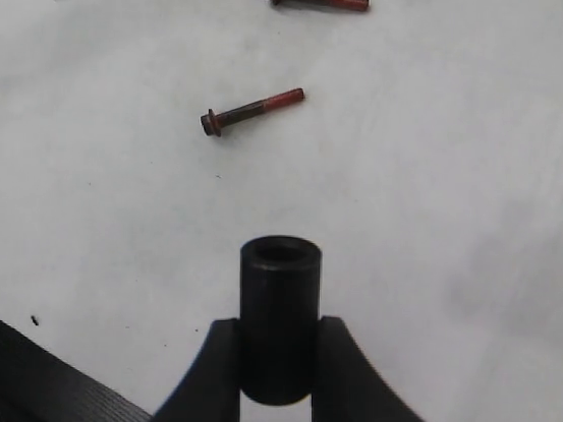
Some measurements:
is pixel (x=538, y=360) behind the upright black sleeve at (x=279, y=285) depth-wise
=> yes
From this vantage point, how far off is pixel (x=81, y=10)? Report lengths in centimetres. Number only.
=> 40.2
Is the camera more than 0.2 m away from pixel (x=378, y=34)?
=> yes
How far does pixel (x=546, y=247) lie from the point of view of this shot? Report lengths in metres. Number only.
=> 0.314
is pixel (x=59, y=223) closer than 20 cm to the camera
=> no
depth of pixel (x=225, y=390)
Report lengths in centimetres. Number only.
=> 8.5
